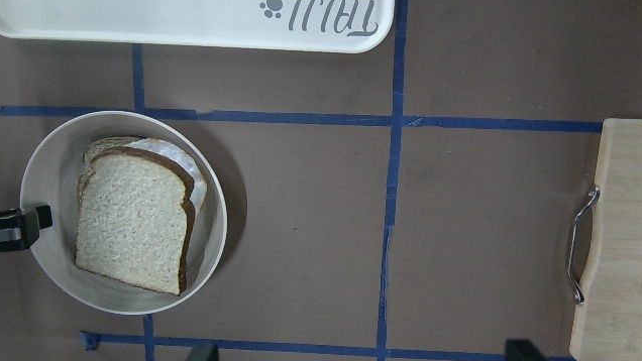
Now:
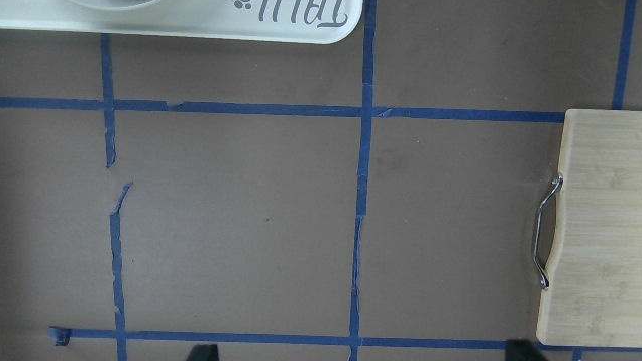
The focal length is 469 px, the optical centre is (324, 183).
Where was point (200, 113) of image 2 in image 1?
[229, 122]
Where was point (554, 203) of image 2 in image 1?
[590, 215]
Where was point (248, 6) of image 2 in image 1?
[278, 15]
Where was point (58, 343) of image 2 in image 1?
[88, 348]
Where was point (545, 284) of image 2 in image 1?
[580, 299]
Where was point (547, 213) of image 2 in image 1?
[583, 225]
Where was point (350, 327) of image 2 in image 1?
[377, 338]
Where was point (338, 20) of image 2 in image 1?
[368, 29]
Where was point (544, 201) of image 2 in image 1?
[580, 213]
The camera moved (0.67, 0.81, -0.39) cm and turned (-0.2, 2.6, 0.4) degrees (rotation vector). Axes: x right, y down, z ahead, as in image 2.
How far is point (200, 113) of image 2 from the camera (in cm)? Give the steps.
Match in image 1: (229, 122)
Lens distortion: small
Corrected for the turn = (229, 122) rotated by (0.2, -2.6, -0.4) degrees = (206, 120)
Parallax in y = 120 − 113 = 7 px, too small to triangulate
Depth ≈ 44.5 cm
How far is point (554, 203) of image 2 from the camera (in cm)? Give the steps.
Match in image 1: (590, 215)
Lens distortion: small
Corrected for the turn = (590, 215) rotated by (0.2, -2.6, -0.4) degrees = (563, 211)
Parallax in x = 563 − 554 = 9 px, too small to triangulate
Depth ≈ 45.8 cm
